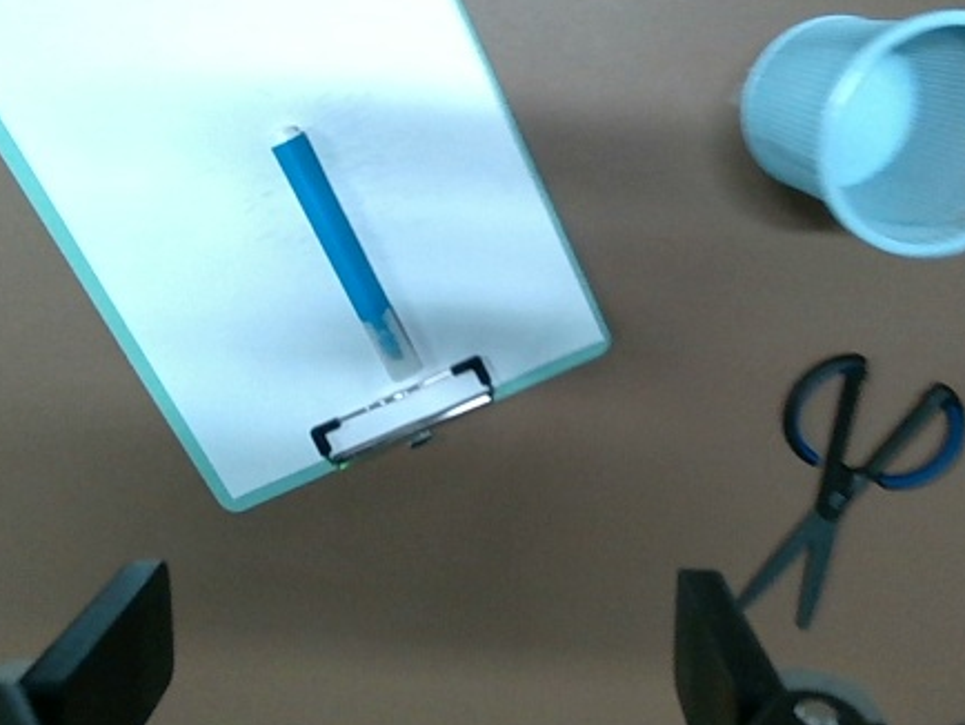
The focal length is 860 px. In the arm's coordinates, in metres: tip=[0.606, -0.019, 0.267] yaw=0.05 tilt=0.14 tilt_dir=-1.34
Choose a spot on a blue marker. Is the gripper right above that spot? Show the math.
Blue marker: at (296, 156)
Going straight down, the gripper lands at: (445, 265)
Error right in the picture ≈ -0.066 m
Error up in the picture ≈ 0.055 m
Picture right, in the arm's axes = (cos(yaw), sin(yaw)) = (cos(0.05), sin(0.05)) = (0.999, 0.050)
Picture up, in the arm's axes = (-sin(yaw), cos(yaw)) = (-0.050, 0.999)
Move = error right * picture right + error up * picture up = -0.066 * (0.999, 0.050) + 0.055 * (-0.050, 0.999) = (-0.069, 0.052) m
Goal = tip + move = (0.606, -0.019) + (-0.069, 0.052) = (0.537, 0.033) m
Length of the move = sqrt((-0.069)^2 + 0.052^2) = 0.086 m
Lined up (within 0.02 m)? 0.086 >= 0.02, so no
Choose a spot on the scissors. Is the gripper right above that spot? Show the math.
Scissors: at (841, 483)
Going straight down, the gripper lands at: (445, 265)
Error right in the picture ≈ 0.208 m
Error up in the picture ≈ -0.125 m
Picture right, in the arm's axes = (cos(yaw), sin(yaw)) = (cos(0.05), sin(0.05)) = (0.999, 0.050)
Picture up, in the arm's axes = (-sin(yaw), cos(yaw)) = (-0.050, 0.999)
Move = error right * picture right + error up * picture up = 0.208 * (0.999, 0.050) + (-0.125) * (-0.050, 0.999) = (0.214, -0.114) m
Goal = tip + move = (0.606, -0.019) + (0.214, -0.114) = (0.820, -0.133) m
Length of the move = sqrt(0.214^2 + (-0.114)^2) = 0.242 m
Lined up (within 0.02 m)? 0.242 >= 0.02, so no
